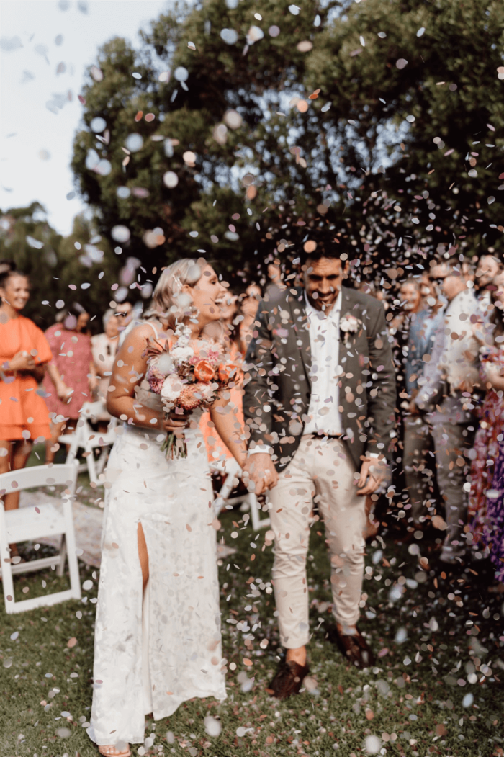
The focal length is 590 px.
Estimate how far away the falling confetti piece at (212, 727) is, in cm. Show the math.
Opposite edges: (212, 716), (212, 737)
Physical span ~ 9.4 cm
Apparent span = 737 - 716 = 21 px
Depth = focal length * physical span / apparent span = 590 * 9.4 / 21 = 264.1 cm
